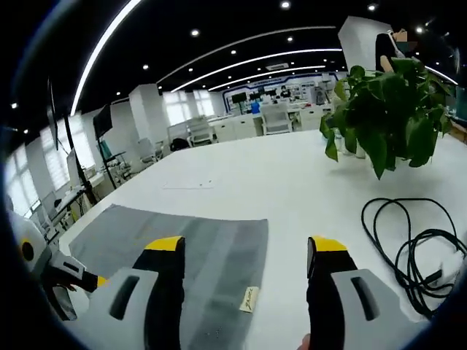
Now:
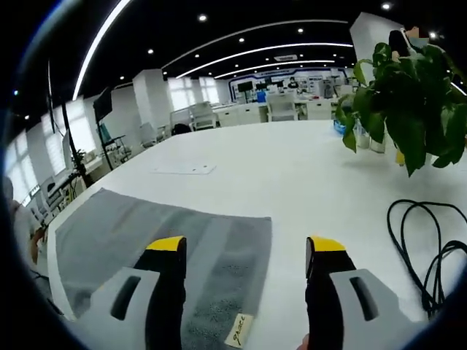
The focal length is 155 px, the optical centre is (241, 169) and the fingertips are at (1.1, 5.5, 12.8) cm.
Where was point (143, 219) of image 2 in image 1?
[161, 230]
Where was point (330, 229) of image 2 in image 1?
[318, 226]
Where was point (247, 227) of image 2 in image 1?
[249, 228]
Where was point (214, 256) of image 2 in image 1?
[225, 252]
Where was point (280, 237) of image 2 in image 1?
[274, 233]
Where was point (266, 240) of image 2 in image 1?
[264, 237]
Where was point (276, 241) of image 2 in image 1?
[273, 237]
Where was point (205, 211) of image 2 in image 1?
[214, 218]
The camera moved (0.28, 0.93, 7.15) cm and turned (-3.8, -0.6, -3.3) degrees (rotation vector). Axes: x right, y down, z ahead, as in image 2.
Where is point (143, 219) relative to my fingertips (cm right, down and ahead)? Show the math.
Match in image 1: (161, 230)
Lens distortion: too large to triangulate
Depth by eye: about 26.0 cm
Right of the camera: about -20.3 cm
Down from the camera: about 10.4 cm
Offset = (right, down, depth) - fingertips = (-20.3, 10.4, 26.0) - (1.1, 5.5, 12.8) = (-21.4, 4.9, 13.2) cm
Between the fingers? no
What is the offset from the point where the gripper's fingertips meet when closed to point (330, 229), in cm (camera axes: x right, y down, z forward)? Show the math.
Match in image 1: (318, 226)
Lens distortion: too large to triangulate
Depth by eye: about 17.6 cm
Right of the camera: about 12.2 cm
Down from the camera: about 8.2 cm
Offset = (right, down, depth) - fingertips = (12.2, 8.2, 17.6) - (1.1, 5.5, 12.8) = (11.1, 2.7, 4.8) cm
Between the fingers? no
